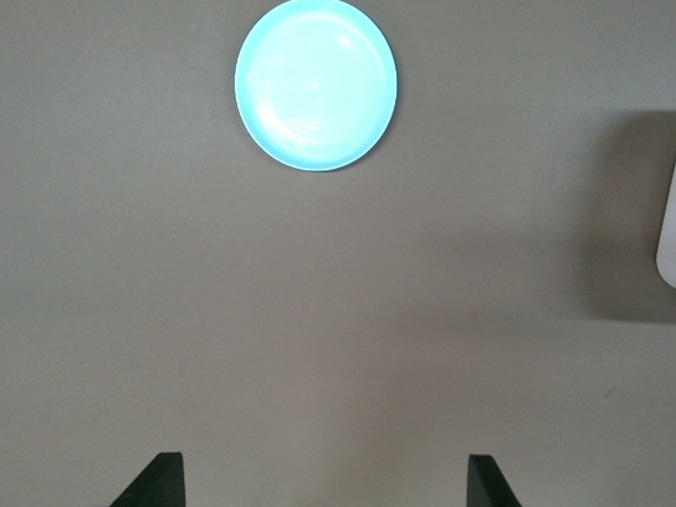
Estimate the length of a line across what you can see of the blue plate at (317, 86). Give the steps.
Real size ≈ 18.5 cm
Opposite edges: (235, 83), (397, 83)
Size in pixels = 397 − 235 = 162 px
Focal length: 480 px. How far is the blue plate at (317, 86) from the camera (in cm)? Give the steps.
Distance from the camera = focal length × real size ÷ size in pixels = 480 × 18.5 ÷ 162 = 54.8 cm
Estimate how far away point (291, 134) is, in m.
0.571
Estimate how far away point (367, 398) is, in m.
0.664
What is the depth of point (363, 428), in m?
0.676
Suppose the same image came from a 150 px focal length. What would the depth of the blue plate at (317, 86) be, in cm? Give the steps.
Distance from the camera = focal length × real size ÷ size in pixels = 150 × 18.5 ÷ 162 = 17.1 cm
